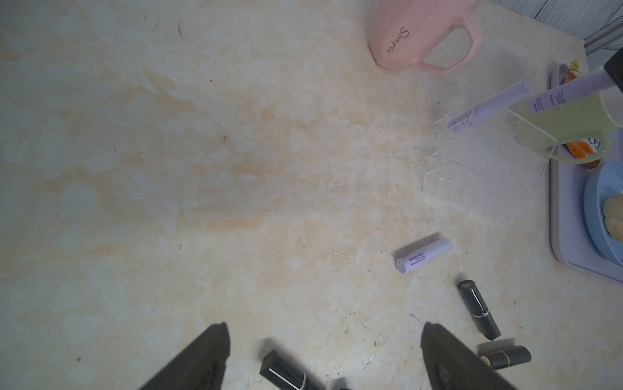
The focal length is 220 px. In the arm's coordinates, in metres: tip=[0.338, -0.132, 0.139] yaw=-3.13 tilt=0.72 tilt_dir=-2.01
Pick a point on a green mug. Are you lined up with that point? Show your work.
Green mug: at (576, 126)
Where the gripper would land if it went straight down: (273, 285)
Error right in the image ≈ 0.392 m
Error up in the image ≈ 0.184 m
Image right, in the arm's axes = (cos(yaw), sin(yaw)) = (cos(-3.13), sin(-3.13)) = (-1.000, -0.012)
Image up, in the arm's axes = (-sin(yaw), cos(yaw)) = (0.012, -1.000)
Move = error right × image right + error up × image up = 0.392 × (-1.000, -0.012) + 0.184 × (0.012, -1.000) = (-0.390, -0.189) m
New position = tip + move = (0.338, -0.132) + (-0.390, -0.189) = (-0.052, -0.321) m
Distance to move = √((-0.390)² + (-0.189)²) = 0.433 m
Lined up (within 0.02 m)? 0.433 ≥ 0.02, so no
